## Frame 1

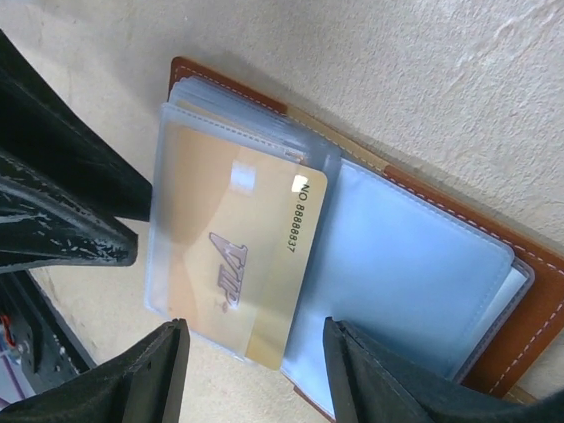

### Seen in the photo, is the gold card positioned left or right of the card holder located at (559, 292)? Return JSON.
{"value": "left"}

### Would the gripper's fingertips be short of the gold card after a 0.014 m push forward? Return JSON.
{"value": true}

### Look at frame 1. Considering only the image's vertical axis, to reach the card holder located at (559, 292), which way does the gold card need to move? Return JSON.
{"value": "down"}

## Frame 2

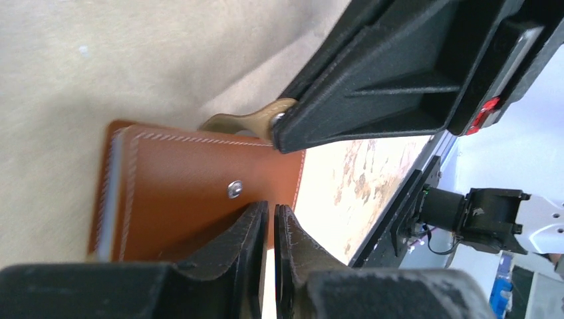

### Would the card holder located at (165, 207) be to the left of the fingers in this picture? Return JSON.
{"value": true}

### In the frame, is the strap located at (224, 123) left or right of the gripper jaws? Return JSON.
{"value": "left"}

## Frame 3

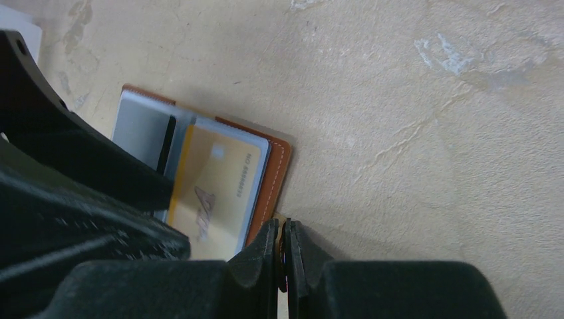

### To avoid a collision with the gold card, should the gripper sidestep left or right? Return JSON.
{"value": "right"}

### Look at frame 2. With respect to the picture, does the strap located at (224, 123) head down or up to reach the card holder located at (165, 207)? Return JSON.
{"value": "down"}

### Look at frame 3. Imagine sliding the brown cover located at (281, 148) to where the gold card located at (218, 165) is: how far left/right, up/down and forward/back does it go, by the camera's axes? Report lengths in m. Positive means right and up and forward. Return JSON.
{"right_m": -0.036, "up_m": -0.010, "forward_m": 0.012}

